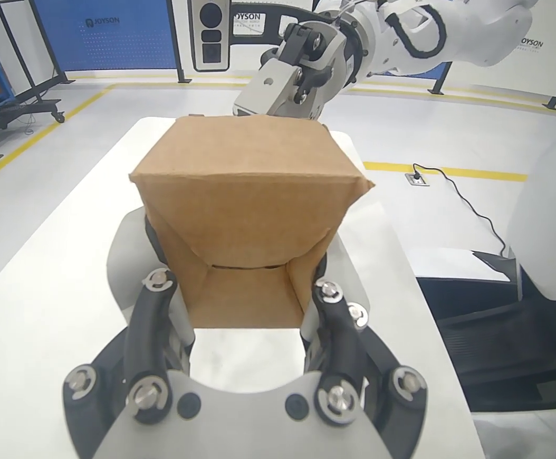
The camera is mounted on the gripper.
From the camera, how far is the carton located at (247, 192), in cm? 8.2
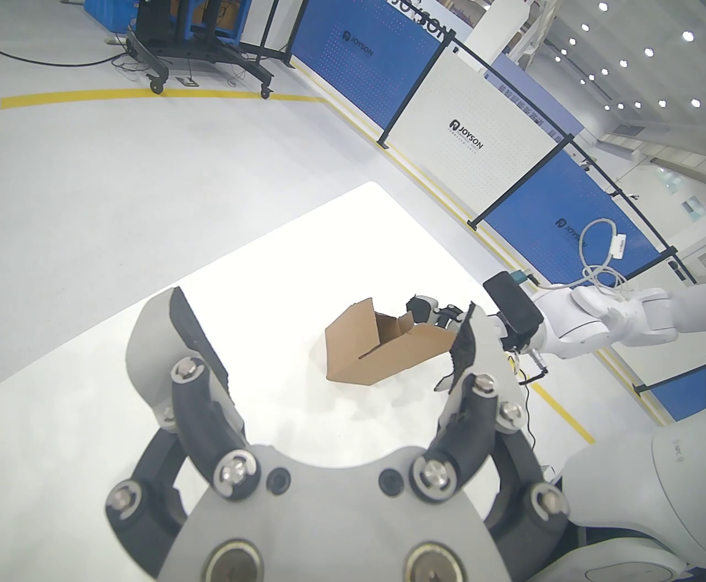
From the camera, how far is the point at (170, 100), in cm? 155.9
